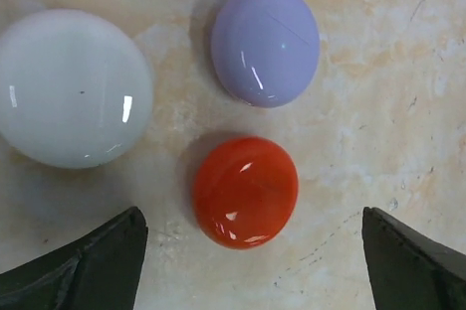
How far must the arm move sideways so the gripper is aligned with the white disc?
a) 5.5cm right
b) 5.5cm left
Answer: b) 5.5cm left
what's the forward distance to the white disc from the fingertips along the gripper's axis
Answer: 1.1cm
